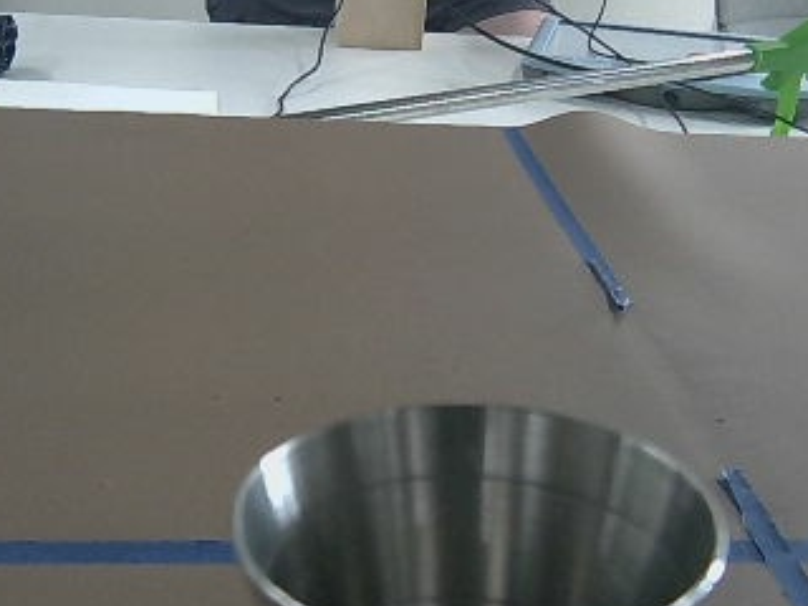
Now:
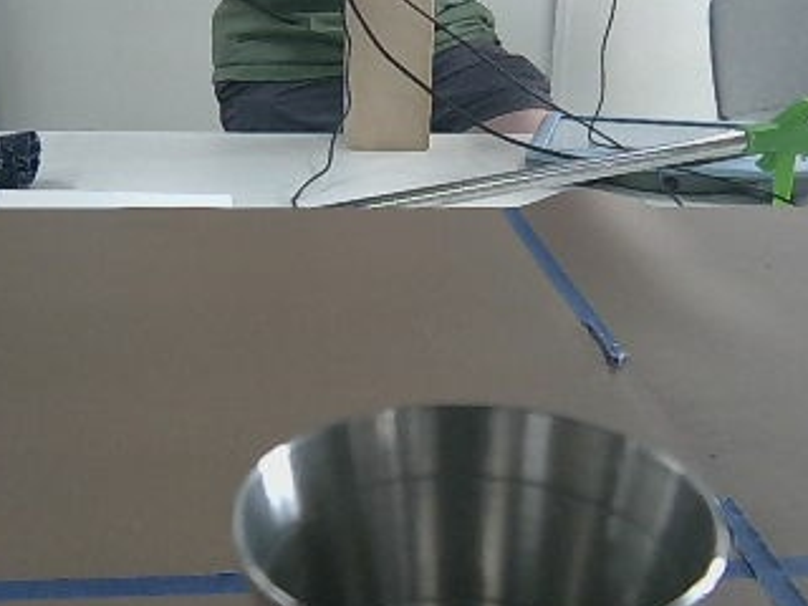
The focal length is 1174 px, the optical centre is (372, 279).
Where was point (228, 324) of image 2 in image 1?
[212, 249]
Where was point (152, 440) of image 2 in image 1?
[130, 381]
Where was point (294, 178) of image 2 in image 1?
[281, 75]
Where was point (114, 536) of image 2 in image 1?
[88, 491]
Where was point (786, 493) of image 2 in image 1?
[796, 465]
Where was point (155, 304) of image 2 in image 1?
[135, 223]
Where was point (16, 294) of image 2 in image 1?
out of view
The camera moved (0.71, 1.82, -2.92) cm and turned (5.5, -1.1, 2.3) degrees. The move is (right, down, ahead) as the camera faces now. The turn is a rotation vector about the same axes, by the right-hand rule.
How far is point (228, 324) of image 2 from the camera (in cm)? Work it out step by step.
Same point in image 1: (212, 249)
Lens distortion: small
With the camera's turn undone = (212, 249) rotated by (-5.5, 1.1, -2.3) degrees = (236, 368)
Shift in y = 368 − 324 = 44 px
Pixels from centre = 368 − 279 = 89 px
Depth = (focal length × move down − pixels from centre × move ahead) ÷ shift = (1174 × 1.82 − 89 × (-2.92)) ÷ 44 = (2136.68 − (-259.88)) ÷ 44 = 2396.56 ÷ 44 = 54.5 cm
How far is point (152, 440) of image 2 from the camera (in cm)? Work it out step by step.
Same point in image 1: (130, 381)
Lens distortion: small
With the camera's turn undone = (130, 381) rotated by (-5.5, 1.1, -2.3) degrees = (157, 505)
Shift in y = 505 − 440 = 65 px
Pixels from centre = 505 − 279 = 226 px
Depth = (focal length × move down − pixels from centre × move ahead) ÷ shift = (1174 × 1.82 − 226 × (-2.92)) ÷ 65 = (2136.68 − (-659.92)) ÷ 65 = 2796.6 ÷ 65 = 43.0 cm
